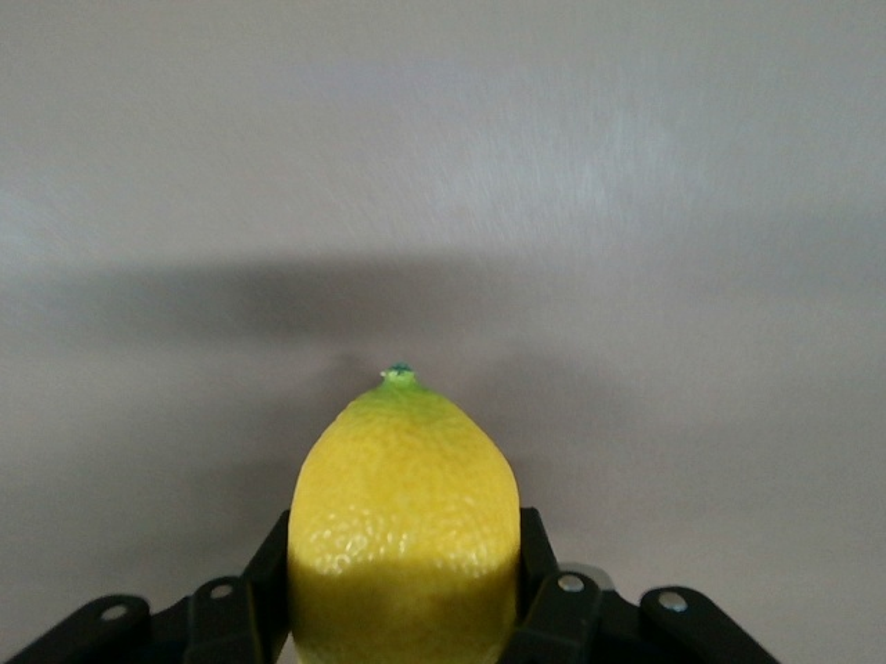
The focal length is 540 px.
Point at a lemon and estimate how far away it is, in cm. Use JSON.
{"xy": [404, 552], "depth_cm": 11.2}
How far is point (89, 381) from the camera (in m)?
0.20
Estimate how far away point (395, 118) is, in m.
0.18
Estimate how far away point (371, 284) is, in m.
0.19
